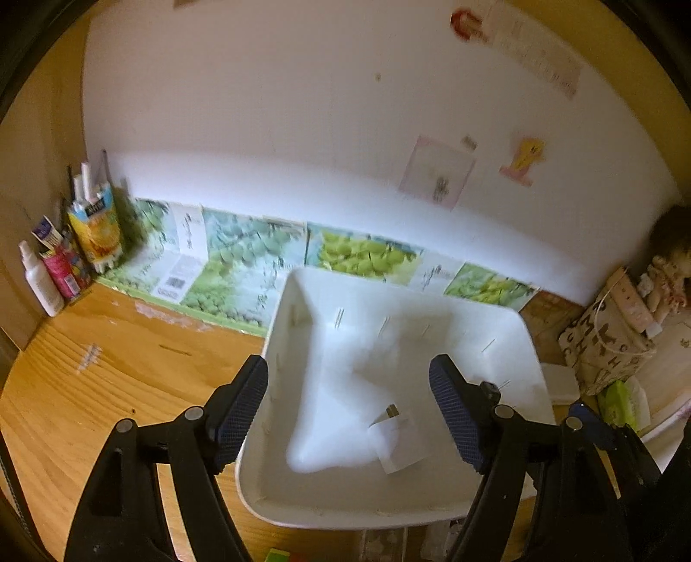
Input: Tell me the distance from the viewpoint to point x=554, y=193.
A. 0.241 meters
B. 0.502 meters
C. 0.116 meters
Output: A.
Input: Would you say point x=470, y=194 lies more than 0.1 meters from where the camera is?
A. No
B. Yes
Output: B.
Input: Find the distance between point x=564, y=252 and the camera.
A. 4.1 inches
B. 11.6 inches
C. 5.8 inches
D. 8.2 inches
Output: B.
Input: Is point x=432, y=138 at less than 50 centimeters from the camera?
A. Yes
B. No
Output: A.
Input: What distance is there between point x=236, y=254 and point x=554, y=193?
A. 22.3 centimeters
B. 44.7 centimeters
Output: B.
